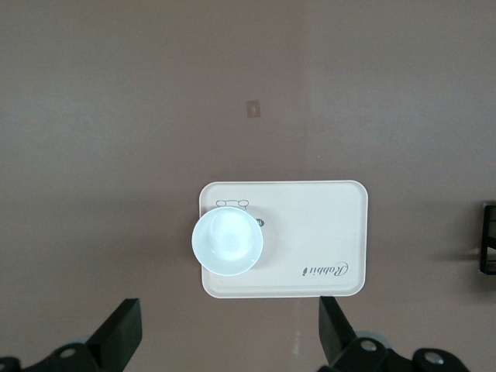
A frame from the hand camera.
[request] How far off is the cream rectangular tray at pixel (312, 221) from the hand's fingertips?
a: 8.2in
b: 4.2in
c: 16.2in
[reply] c
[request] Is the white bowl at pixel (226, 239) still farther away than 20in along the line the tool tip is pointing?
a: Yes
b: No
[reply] b
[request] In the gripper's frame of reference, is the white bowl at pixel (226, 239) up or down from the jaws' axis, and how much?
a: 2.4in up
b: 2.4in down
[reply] b
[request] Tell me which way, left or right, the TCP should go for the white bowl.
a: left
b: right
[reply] a
